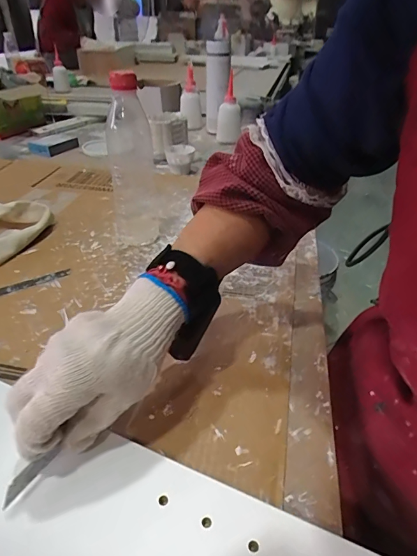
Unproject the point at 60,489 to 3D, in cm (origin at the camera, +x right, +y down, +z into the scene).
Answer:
(-10.1, 14.4, 26.6)

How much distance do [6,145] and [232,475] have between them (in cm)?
103.5

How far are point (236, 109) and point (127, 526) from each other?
3.247 feet

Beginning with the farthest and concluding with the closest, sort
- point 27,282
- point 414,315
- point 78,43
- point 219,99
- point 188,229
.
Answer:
point 78,43
point 219,99
point 27,282
point 188,229
point 414,315

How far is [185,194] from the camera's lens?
28.71 inches

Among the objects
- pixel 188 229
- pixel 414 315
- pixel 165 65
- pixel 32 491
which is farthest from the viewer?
pixel 165 65

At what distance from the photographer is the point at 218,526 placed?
0.25 meters

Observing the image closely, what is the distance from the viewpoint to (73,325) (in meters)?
0.28

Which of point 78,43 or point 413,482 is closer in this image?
point 413,482

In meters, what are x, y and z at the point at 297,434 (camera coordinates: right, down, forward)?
(0.074, 0.129, 0.323)

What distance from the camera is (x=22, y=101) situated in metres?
1.05

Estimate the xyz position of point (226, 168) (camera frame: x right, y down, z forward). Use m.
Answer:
(0.016, -0.097, 0.347)

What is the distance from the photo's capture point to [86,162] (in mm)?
860

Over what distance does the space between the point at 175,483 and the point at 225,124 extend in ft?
3.06

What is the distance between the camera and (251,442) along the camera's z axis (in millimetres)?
310

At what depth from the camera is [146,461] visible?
0.929ft

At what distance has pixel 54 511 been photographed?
256mm

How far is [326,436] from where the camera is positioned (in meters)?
0.32

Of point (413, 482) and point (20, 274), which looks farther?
point (20, 274)

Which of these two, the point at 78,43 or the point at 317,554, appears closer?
the point at 317,554

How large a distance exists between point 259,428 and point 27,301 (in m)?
0.30

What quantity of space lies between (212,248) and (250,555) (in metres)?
0.21

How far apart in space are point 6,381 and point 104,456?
0.13 m
